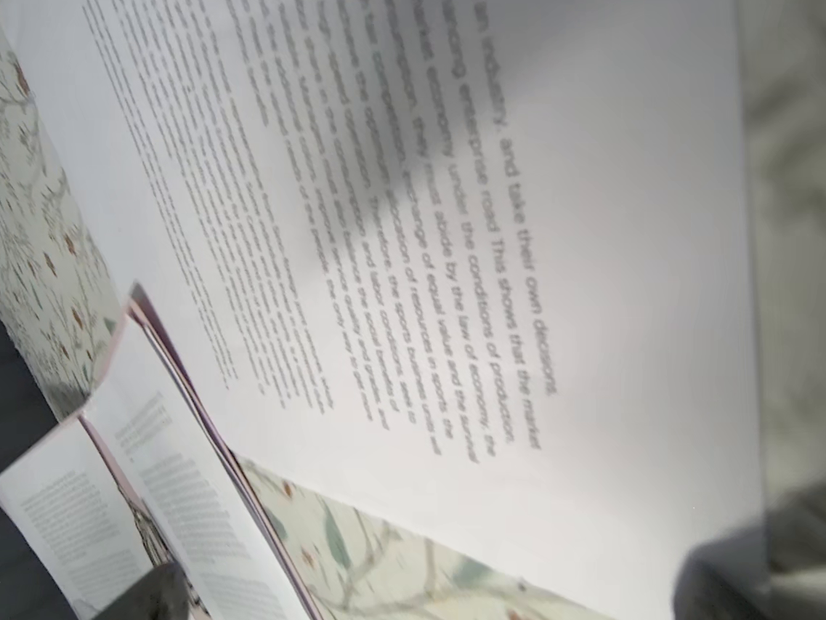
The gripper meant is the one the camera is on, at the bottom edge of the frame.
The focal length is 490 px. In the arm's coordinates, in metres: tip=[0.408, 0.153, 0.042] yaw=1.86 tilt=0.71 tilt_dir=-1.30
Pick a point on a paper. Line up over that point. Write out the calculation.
Paper: pixel (388, 107)
Where the gripper would land: (520, 488)
Gap right in the picture ≈ -0.037 m
Gap up in the picture ≈ 0.078 m
Picture right, in the arm's axes = (cos(yaw), sin(yaw)) = (cos(1.86), sin(1.86)) = (-0.285, 0.958)
Picture up, in the arm's axes = (-sin(yaw), cos(yaw)) = (-0.958, -0.285)
Move = gap right · picture right + gap up · picture up = -0.037 · (-0.285, 0.958) + 0.078 · (-0.958, -0.285) = (-0.064, -0.058) m
Goal = tip + move = (0.408, 0.153) + (-0.064, -0.058) = (0.344, 0.095) m
Length of the move = √((-0.064)² + (-0.058)²) = 0.086 m
Lined up before the move (within 0.02 m)? 0.086 ≥ 0.02, so no
